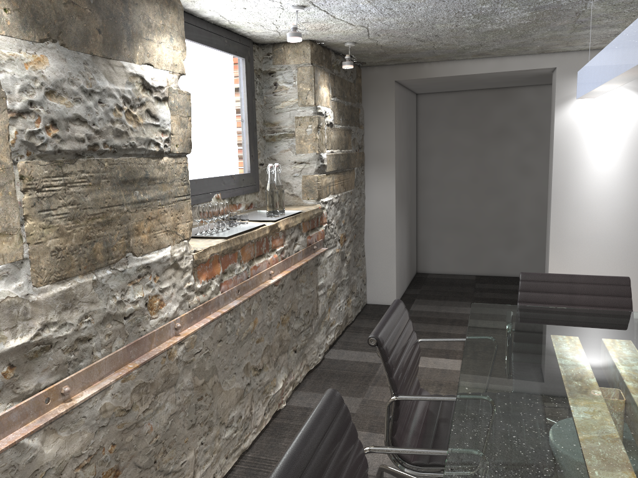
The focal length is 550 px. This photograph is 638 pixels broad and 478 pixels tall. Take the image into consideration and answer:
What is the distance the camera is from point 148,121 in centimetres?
188

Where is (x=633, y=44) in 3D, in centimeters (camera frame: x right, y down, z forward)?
(77, -48, 136)

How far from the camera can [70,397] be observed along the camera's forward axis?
1525mm

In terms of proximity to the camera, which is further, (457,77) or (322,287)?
(457,77)

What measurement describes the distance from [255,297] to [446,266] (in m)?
3.93

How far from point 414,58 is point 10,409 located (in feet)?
12.9

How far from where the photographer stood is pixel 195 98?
2.94m

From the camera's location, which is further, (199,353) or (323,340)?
(323,340)

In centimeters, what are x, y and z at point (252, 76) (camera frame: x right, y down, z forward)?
(-42, -104, 354)

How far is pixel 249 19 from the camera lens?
2.97 m

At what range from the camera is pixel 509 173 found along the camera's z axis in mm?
5900

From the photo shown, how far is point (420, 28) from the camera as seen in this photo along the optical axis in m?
3.35

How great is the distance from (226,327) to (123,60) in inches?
47.5

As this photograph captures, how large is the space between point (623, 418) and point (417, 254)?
488cm

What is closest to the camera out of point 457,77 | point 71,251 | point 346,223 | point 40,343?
point 40,343

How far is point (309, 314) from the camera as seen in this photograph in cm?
354

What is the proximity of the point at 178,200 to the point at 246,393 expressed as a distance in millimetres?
1078

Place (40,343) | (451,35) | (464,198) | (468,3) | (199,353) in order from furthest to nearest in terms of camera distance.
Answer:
(464,198) > (451,35) > (468,3) > (199,353) > (40,343)

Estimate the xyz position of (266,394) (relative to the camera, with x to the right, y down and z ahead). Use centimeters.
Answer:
(-28, 82, 291)

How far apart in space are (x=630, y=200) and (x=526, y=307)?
2484 millimetres

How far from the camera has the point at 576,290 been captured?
2.55 m

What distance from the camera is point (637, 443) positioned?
1.37 meters

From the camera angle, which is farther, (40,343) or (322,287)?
(322,287)
